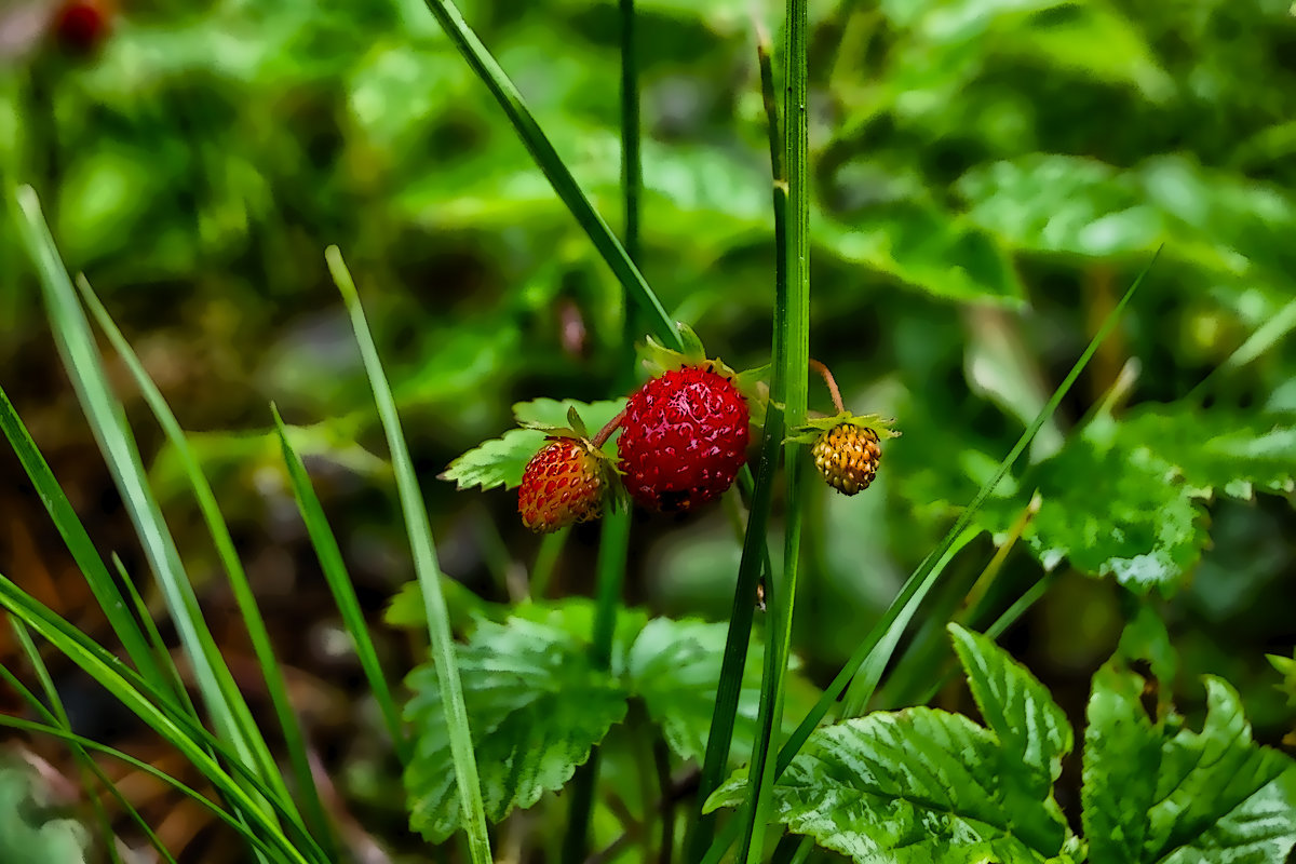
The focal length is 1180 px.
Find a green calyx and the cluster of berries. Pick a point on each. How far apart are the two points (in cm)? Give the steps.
Green calyx: at (717, 365), depth ≈ 11.3 cm
Cluster of berries: at (678, 448), depth ≈ 10.6 cm
Offset in the image plane ≈ 0.9 cm
Depth offset = 11.3 − 10.6 = 0.7 cm
Total distance = √(offset in the image plane² + depth offset²) = √(0.9² + 0.7²) = 1.1 cm
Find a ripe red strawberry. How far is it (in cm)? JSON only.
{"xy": [683, 437], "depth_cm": 10.5}
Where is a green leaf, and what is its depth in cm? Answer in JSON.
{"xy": [508, 719], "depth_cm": 12.4}
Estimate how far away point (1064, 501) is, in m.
0.14
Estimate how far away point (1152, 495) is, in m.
0.14
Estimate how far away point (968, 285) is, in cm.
16.1
